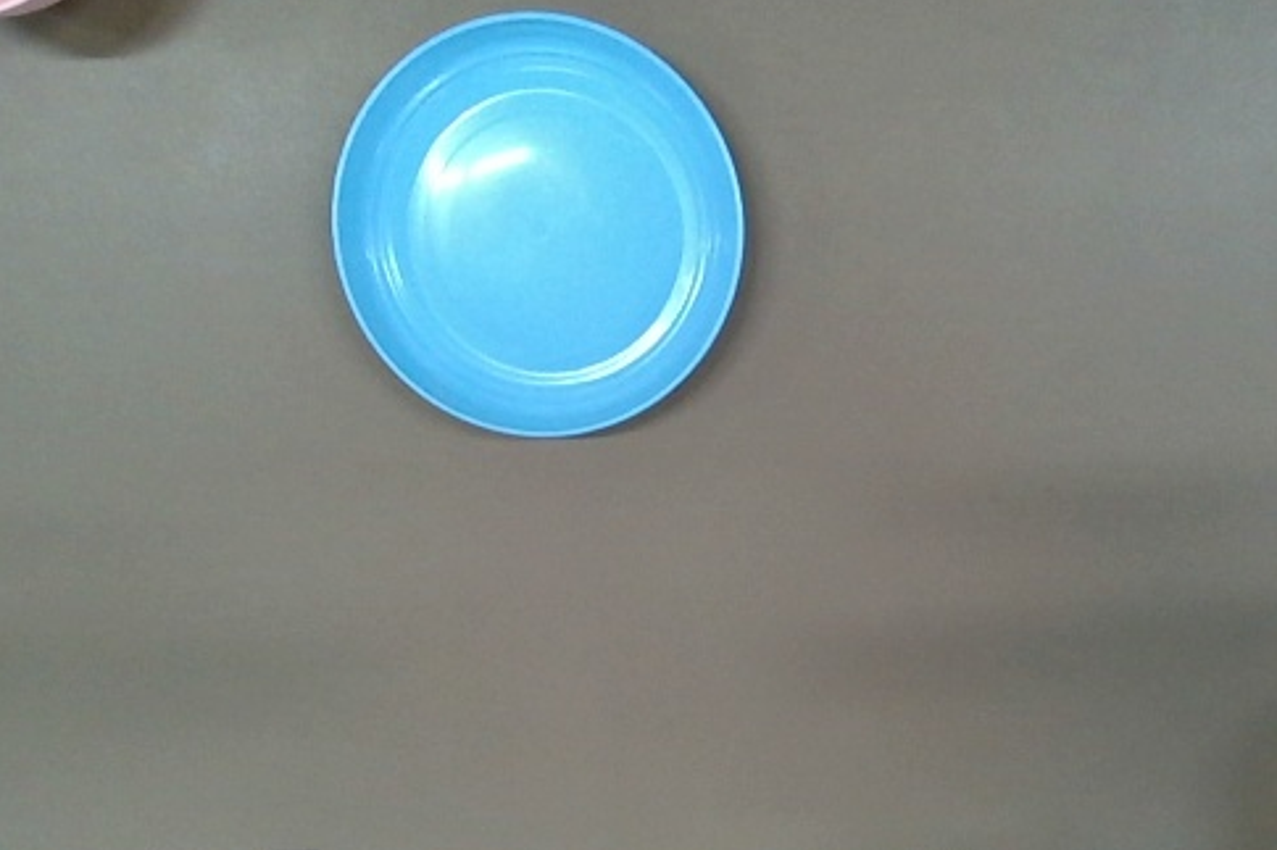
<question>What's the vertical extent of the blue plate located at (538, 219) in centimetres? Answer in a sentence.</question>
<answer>I'd say 1.8 centimeters.</answer>
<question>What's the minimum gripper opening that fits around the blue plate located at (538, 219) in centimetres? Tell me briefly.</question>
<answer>Best guess: 19.8 centimeters.</answer>
